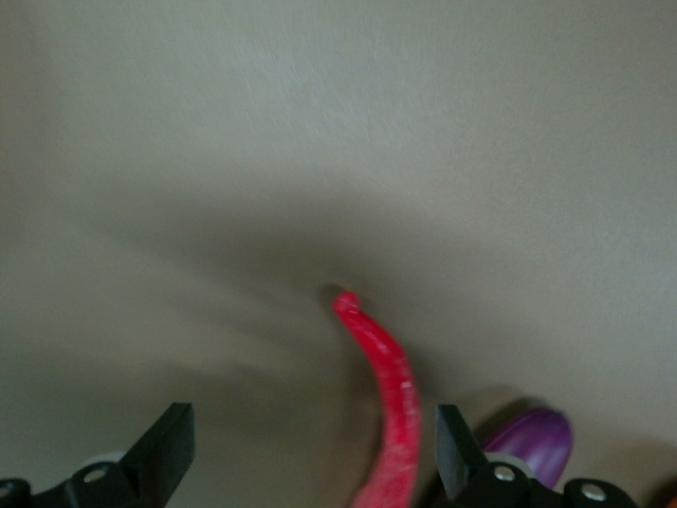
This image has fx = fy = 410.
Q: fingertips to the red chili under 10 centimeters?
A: Yes
